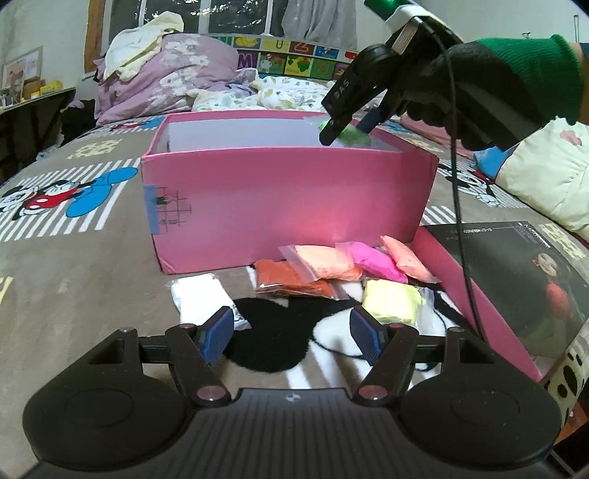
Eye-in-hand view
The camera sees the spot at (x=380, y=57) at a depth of 6.8 in.
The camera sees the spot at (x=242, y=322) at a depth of 7.4 in.
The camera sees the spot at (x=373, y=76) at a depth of 7.5 in.
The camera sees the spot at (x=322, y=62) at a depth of 59.9 in.
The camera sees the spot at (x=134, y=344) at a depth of 3.1 in.
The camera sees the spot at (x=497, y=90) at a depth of 5.3 in.
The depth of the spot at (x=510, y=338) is 6.5 in.
